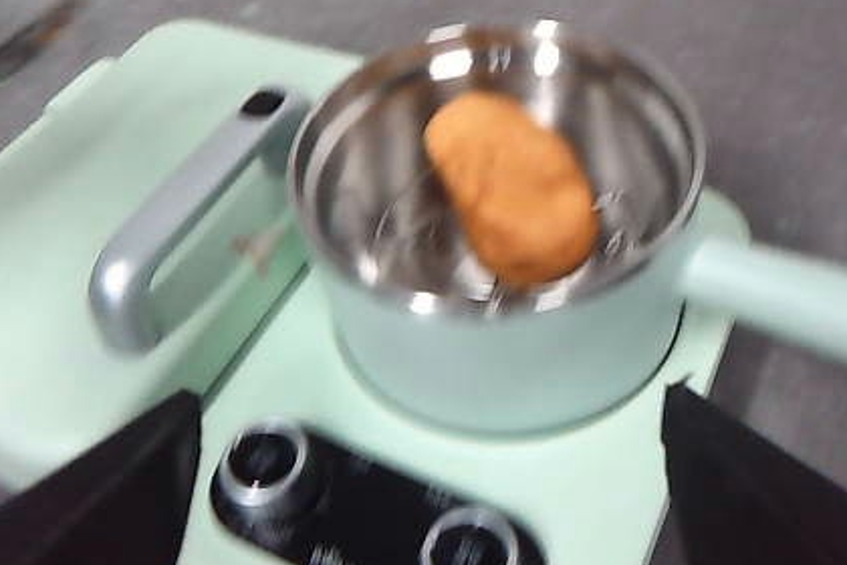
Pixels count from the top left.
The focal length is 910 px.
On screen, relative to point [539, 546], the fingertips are higher.
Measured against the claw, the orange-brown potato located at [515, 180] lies right.
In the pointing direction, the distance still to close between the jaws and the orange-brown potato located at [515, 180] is 212 millimeters.
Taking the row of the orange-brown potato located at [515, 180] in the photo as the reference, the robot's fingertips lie below it.
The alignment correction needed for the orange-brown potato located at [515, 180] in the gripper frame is 31 millimeters right and 43 millimeters down.
